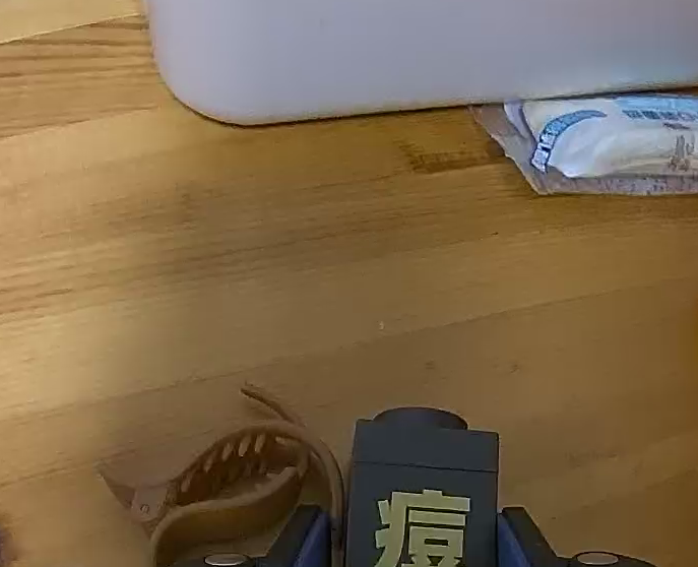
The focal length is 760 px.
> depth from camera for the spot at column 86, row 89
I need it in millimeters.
The depth is 249 mm.
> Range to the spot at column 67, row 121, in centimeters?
I'd estimate 24.2 cm.
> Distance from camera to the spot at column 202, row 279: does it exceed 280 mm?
No.
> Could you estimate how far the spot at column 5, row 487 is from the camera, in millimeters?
That's 184 mm.
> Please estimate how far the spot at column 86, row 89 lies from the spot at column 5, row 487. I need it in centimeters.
I get 13.8 cm.
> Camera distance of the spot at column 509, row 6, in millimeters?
Depth: 203 mm.
